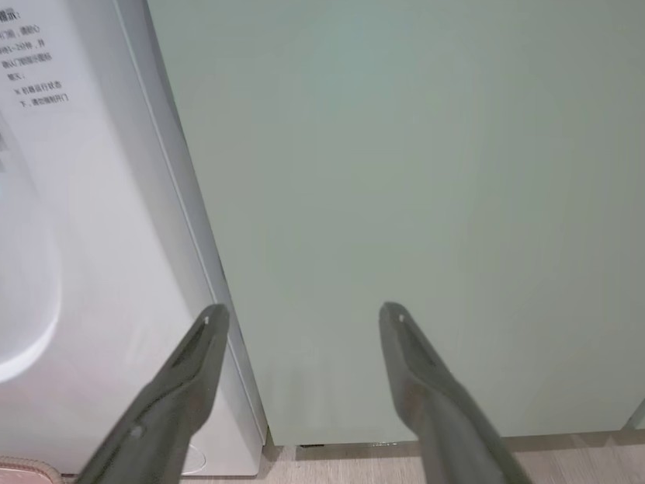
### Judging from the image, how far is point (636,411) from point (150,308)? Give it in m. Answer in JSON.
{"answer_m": 0.53}

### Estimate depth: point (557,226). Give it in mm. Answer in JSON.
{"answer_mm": 284}

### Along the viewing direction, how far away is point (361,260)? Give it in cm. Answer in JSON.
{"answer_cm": 29}

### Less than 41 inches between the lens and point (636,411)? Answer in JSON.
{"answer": true}

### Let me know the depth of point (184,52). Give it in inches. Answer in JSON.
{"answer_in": 9}

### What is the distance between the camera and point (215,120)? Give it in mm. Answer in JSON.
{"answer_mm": 237}

